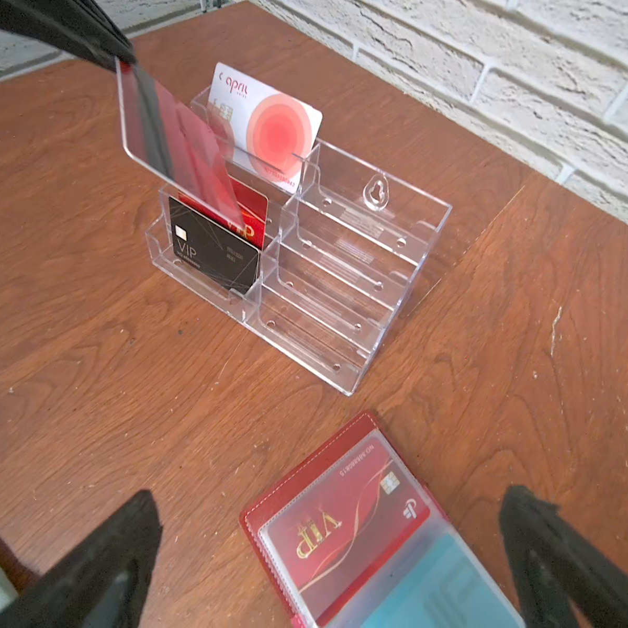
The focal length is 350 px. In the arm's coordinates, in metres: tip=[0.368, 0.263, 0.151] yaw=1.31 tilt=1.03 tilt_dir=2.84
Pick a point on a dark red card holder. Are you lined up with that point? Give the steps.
Dark red card holder: pixel (277, 490)
Going straight down, the gripper lands at: (309, 526)
Offset right in the image ≈ -0.019 m
Offset up in the image ≈ 0.019 m
Image right, in the arm's axes = (cos(yaw), sin(yaw)) = (cos(1.31), sin(1.31)) = (0.258, 0.966)
Image up, in the arm's axes = (-sin(yaw), cos(yaw)) = (-0.966, 0.258)
Move = offset right · image right + offset up · image up = -0.019 · (0.258, 0.966) + 0.019 · (-0.966, 0.258) = (-0.023, -0.013) m
Goal = tip + move = (0.368, 0.263) + (-0.023, -0.013) = (0.345, 0.250) m
Length of the move = √((-0.023)² + (-0.013)²) = 0.026 m
Lined up (within 0.02 m)? 0.026 ≥ 0.02, so no
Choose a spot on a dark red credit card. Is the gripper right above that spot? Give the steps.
Dark red credit card: pixel (348, 522)
Going straight down, the gripper lands at: (309, 526)
Offset right in the image ≈ 0.023 m
Offset up in the image ≈ 0.002 m
Image right, in the arm's axes = (cos(yaw), sin(yaw)) = (cos(1.31), sin(1.31)) = (0.258, 0.966)
Image up, in the arm's axes = (-sin(yaw), cos(yaw)) = (-0.966, 0.258)
Move = offset right · image right + offset up · image up = 0.023 · (0.258, 0.966) + 0.002 · (-0.966, 0.258) = (0.004, 0.023) m
Goal = tip + move = (0.368, 0.263) + (0.004, 0.023) = (0.372, 0.286) m
Length of the move = √(0.004² + 0.023²) = 0.023 m
Lined up (within 0.02 m)? 0.023 ≥ 0.02, so no
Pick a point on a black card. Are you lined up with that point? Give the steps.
Black card: pixel (212, 250)
Going straight down, the gripper lands at: (309, 526)
Offset right in the image ≈ -0.081 m
Offset up in the image ≈ 0.176 m
Image right, in the arm's axes = (cos(yaw), sin(yaw)) = (cos(1.31), sin(1.31)) = (0.258, 0.966)
Image up, in the arm's axes = (-sin(yaw), cos(yaw)) = (-0.966, 0.258)
Move = offset right · image right + offset up · image up = -0.081 · (0.258, 0.966) + 0.176 · (-0.966, 0.258) = (-0.191, -0.033) m
Goal = tip + move = (0.368, 0.263) + (-0.191, -0.033) = (0.177, 0.230) m
Length of the move = √((-0.191)² + (-0.033)²) = 0.194 m
Lined up (within 0.02 m)? 0.194 ≥ 0.02, so no
